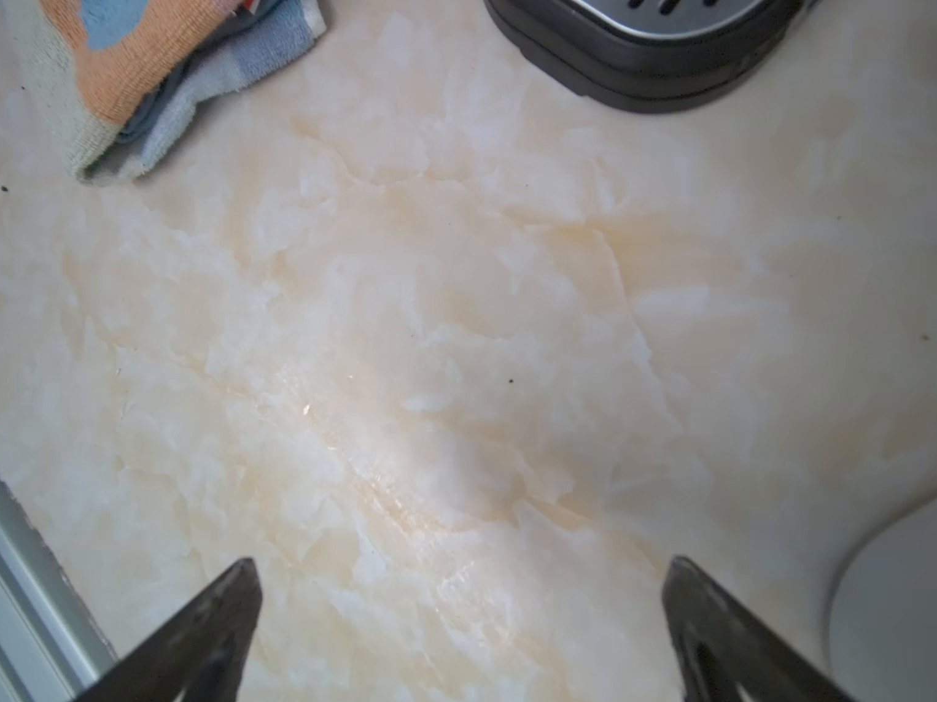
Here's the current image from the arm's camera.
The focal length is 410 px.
To land the fingertips on the terry cloth at 100,52, translate the gripper 0.142 m left, 0.114 m up and 0.128 m forward.
